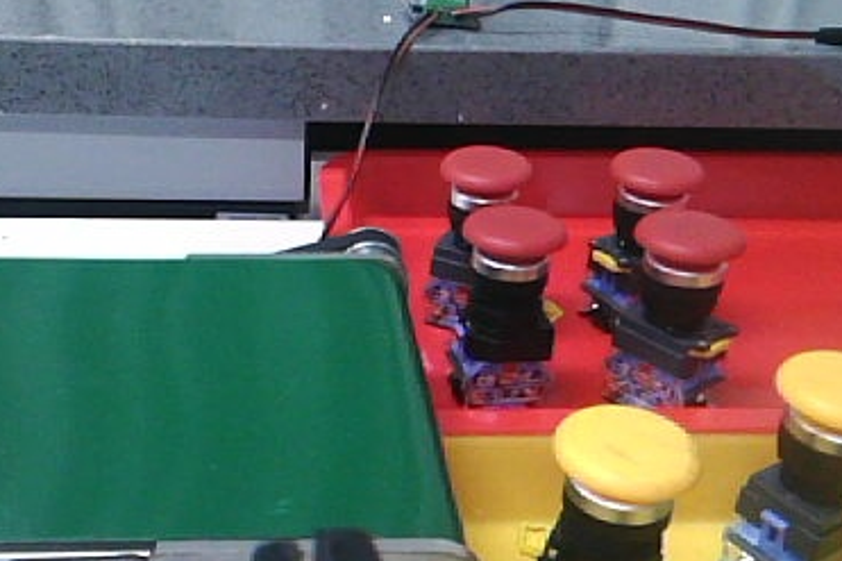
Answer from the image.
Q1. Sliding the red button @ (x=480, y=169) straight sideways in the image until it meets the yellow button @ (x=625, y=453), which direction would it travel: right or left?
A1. right

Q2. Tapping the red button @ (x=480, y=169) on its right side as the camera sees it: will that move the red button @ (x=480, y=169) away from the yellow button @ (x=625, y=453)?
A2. yes

